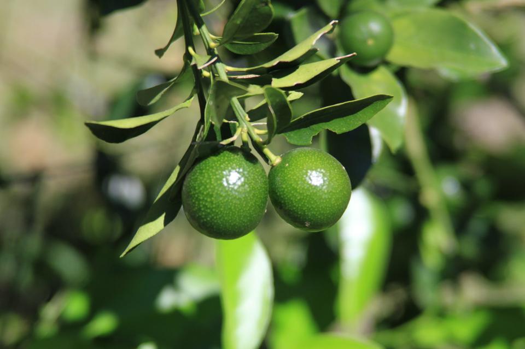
**Question:** Do you know how wide the green leaf @ <361, 254> is? Measure in inches. Number only.
**Answer:** 0.9

**Question:** What's the z-distance of the green leaf @ <361, 254> from the camera? Measure in inches. Number only.
**Answer:** 16.2

**Question:** What is the longest measurement of the green leaf @ <361, 254>? Measure in inches. Number only.
**Answer:** 2.5

